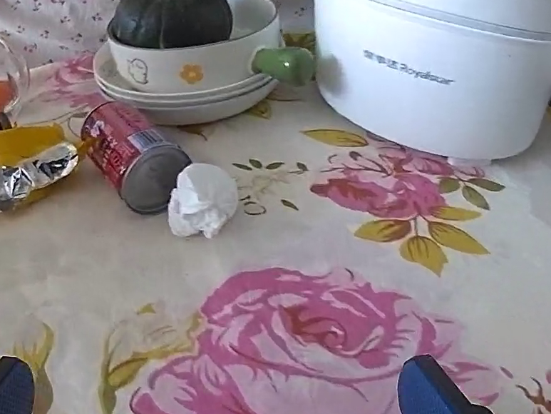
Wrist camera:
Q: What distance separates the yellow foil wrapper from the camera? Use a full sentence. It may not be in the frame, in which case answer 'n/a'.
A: Seen from the camera, the yellow foil wrapper lies at a depth of 28.7 centimeters.
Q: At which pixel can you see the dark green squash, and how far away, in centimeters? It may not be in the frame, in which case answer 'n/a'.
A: <172, 15>, 30.8 centimeters
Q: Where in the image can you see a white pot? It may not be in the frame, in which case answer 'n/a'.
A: <436, 38>
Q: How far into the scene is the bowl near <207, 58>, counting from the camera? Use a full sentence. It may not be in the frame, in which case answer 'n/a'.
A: Measured from the camera, the bowl near <207, 58> is 30.7 centimeters away.
